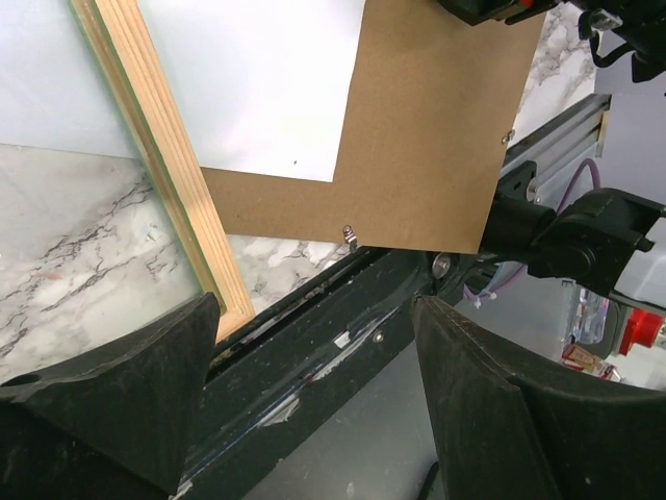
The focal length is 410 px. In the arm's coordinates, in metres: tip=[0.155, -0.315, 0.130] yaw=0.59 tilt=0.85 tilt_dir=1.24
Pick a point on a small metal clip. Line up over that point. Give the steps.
Small metal clip: pixel (348, 231)
Spot straight below the gripper: (204, 240)
Gap right in the picture ≈ 0.118 m
Gap up in the picture ≈ -0.029 m (measured parallel to the ground, though from here the point appears above the landing spot)
Picture right, in the arm's axes = (cos(yaw), sin(yaw)) = (cos(0.59), sin(0.59)) = (0.831, 0.556)
Picture up, in the arm's axes = (-sin(yaw), cos(yaw)) = (-0.556, 0.831)
Move = gap right × picture right + gap up × picture up = 0.118 × (0.831, 0.556) + (-0.029) × (-0.556, 0.831) = (0.114, 0.042) m
Goal = tip + move = (0.155, -0.315) + (0.114, 0.042) = (0.269, -0.273) m
Distance to move = √(0.114² + 0.042²) = 0.121 m
Lined up before the move (within 0.02 m)? 0.121 ≥ 0.02, so no
